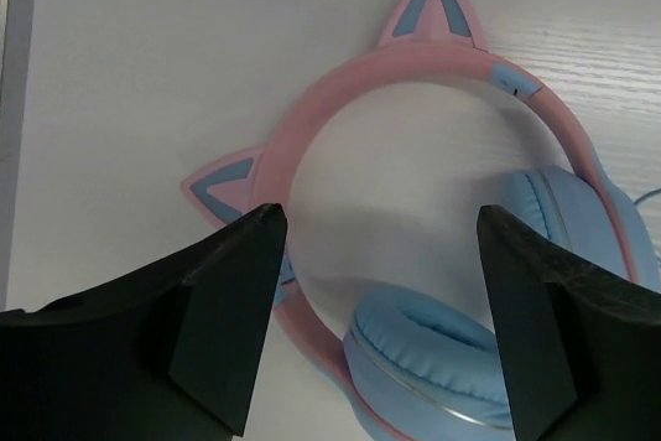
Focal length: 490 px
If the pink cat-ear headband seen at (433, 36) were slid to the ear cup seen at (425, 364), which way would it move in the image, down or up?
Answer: Down
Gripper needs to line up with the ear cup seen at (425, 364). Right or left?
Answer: Right
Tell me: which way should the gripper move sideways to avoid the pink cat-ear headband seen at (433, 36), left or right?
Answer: Left
